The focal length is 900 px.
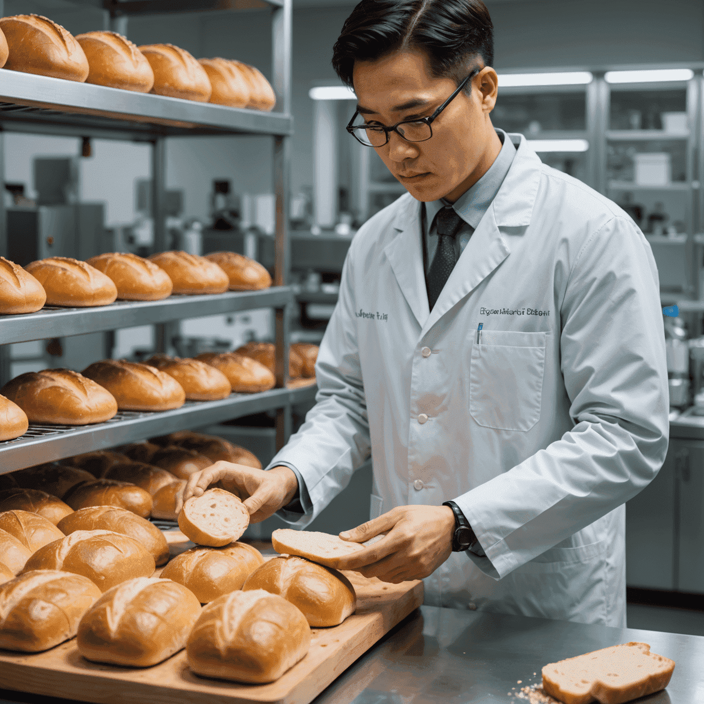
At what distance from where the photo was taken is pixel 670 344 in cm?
382

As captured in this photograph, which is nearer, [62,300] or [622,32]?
[62,300]

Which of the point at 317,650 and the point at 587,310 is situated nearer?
the point at 317,650

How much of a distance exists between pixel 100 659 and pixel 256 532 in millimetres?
1139

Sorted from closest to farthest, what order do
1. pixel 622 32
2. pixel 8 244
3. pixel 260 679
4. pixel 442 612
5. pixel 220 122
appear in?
1. pixel 260 679
2. pixel 442 612
3. pixel 220 122
4. pixel 8 244
5. pixel 622 32

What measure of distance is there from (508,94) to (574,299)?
6.09 metres

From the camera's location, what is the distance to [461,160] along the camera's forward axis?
1.48 m

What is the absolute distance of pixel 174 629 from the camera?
1123 mm

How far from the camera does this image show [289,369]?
9.89 ft

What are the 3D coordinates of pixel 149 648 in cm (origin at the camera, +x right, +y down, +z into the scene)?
(-24, 36, 108)

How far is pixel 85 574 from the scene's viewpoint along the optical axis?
1307 mm

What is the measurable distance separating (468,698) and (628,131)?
597 centimetres

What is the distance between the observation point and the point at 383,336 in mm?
1709

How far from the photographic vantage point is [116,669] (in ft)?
3.58

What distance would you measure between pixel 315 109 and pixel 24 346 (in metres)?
3.91

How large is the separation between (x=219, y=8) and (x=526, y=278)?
149 cm

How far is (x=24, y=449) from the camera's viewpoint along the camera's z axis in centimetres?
158

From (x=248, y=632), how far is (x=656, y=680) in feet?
1.70

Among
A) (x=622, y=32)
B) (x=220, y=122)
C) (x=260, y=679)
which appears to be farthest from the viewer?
(x=622, y=32)

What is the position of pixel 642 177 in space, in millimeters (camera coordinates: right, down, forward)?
(2059, -1240, 6386)

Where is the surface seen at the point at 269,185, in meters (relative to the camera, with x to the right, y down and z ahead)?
(-0.79, -1.59, 8.57)

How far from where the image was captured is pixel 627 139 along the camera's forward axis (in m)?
6.25

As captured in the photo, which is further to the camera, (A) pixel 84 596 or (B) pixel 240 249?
(B) pixel 240 249
